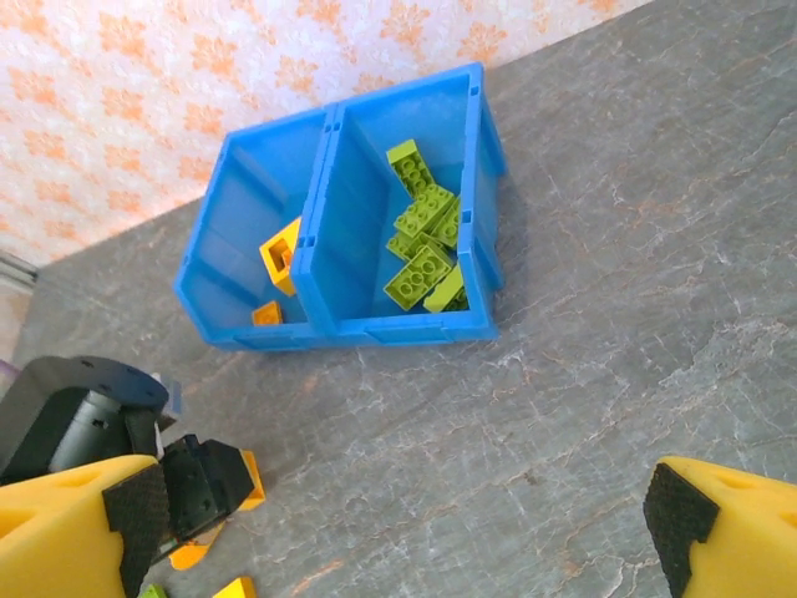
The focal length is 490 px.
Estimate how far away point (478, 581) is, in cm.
36.1
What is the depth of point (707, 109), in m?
0.456
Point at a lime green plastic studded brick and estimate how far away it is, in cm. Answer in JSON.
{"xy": [427, 268], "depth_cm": 46.3}
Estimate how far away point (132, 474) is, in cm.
8.3
